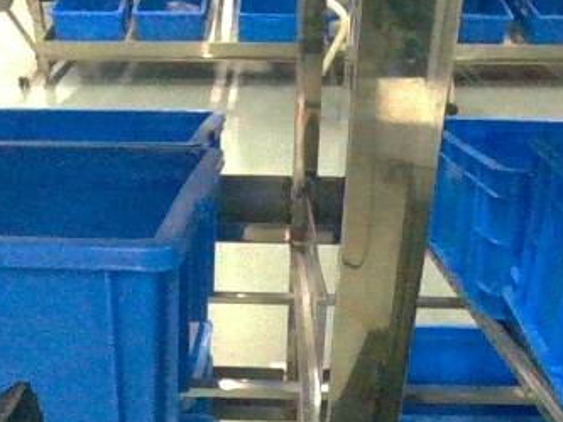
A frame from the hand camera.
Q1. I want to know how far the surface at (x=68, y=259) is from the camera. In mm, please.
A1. About 386 mm from the camera.

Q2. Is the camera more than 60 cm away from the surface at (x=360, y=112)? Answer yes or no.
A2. no

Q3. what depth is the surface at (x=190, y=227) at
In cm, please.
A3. 44.6 cm or so.

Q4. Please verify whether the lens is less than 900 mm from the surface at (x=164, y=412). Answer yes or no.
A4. yes

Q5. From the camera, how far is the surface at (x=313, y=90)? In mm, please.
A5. Maybe 1030 mm.

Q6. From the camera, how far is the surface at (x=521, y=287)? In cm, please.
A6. Approximately 64.4 cm.

